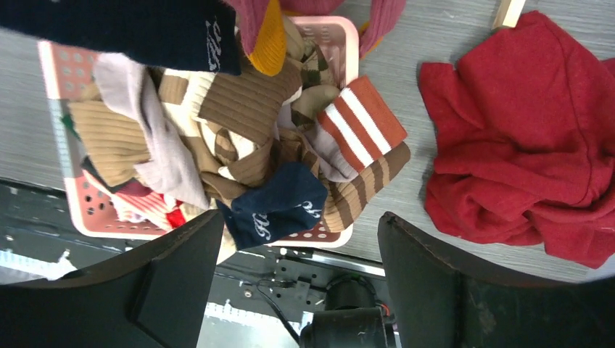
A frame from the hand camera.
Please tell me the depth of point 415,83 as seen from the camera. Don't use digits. thirteen inches
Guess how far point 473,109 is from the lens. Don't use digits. thirteen inches
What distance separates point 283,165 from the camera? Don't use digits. nine inches
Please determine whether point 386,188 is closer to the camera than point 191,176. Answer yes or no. no
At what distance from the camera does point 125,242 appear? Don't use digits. seventeen inches
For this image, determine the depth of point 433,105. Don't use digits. thirteen inches
